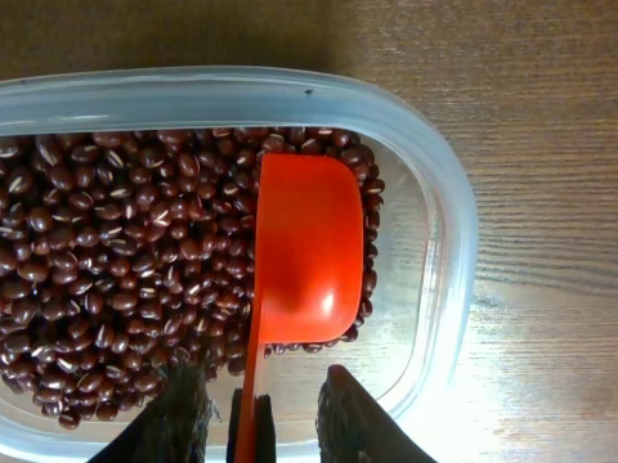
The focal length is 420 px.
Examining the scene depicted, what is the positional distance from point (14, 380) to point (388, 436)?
12.7 cm

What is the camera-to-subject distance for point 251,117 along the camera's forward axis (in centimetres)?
9.2

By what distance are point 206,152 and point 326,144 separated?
37mm

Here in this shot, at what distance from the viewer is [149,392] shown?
0.138 metres

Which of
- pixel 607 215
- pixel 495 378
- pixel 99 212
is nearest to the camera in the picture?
pixel 99 212

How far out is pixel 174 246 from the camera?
126mm

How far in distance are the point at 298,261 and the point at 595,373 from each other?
19.8 centimetres

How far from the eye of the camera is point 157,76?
91 mm

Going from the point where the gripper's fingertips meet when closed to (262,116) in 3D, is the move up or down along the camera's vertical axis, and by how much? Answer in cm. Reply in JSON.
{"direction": "up", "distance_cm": 6.0}

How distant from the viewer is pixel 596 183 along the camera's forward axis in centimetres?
18.5

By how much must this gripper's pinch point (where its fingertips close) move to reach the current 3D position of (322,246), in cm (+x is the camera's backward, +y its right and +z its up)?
(-2.5, 1.3, 3.0)

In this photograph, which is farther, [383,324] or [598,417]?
[598,417]

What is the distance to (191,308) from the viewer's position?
135 mm

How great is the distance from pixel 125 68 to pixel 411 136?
115 mm

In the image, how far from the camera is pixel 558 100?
6.66 inches

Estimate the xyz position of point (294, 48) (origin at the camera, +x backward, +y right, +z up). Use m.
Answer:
(-0.153, -0.006, 0.068)

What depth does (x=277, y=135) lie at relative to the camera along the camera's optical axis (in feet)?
0.407

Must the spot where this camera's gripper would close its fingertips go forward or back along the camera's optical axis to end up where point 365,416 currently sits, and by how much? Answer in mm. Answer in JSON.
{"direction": "back", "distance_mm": 25}

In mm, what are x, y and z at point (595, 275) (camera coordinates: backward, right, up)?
(-204, 131, -20)

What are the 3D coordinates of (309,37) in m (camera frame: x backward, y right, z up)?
(-0.152, 0.000, 0.071)

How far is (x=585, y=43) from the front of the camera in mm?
161

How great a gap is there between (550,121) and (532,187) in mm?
27

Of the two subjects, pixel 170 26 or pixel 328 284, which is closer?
pixel 328 284

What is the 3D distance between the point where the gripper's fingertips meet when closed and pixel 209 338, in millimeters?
52

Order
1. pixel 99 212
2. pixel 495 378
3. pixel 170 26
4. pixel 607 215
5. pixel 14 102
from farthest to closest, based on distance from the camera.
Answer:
pixel 495 378
pixel 607 215
pixel 170 26
pixel 99 212
pixel 14 102

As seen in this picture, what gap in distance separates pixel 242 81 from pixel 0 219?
76 mm

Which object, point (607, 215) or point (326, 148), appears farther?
point (607, 215)
